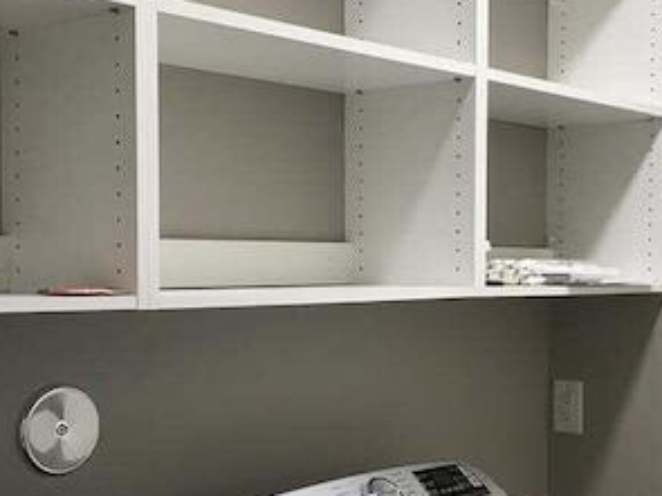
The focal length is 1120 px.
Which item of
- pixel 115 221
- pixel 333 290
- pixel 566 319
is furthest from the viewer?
pixel 566 319

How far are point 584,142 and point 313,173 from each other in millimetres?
746

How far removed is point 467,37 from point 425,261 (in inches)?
14.6

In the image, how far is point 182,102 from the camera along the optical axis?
1.78 m

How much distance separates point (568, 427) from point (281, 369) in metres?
0.87

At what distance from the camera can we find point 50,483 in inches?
62.2

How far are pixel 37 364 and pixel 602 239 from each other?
4.26ft

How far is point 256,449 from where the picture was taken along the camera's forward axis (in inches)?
73.2

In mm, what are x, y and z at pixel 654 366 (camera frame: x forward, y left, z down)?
(2354, -690, 253)

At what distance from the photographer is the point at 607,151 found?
7.88ft

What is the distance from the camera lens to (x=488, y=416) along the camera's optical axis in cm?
235

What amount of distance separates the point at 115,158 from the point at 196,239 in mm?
424

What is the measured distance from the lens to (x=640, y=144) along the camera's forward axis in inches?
92.4

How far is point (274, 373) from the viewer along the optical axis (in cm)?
189

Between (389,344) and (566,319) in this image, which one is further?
(566,319)

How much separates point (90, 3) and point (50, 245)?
314 millimetres

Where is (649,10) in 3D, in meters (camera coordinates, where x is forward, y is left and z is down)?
(2.34, -0.66, -0.49)

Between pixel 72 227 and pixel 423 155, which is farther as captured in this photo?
pixel 423 155

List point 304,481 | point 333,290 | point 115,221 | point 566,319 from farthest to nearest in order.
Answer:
1. point 566,319
2. point 304,481
3. point 333,290
4. point 115,221

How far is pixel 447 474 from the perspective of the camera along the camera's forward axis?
75.6 inches

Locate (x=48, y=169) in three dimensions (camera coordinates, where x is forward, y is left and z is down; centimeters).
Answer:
(147, 36, -10)

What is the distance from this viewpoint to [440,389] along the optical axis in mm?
2220

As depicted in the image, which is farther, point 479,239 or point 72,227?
point 479,239
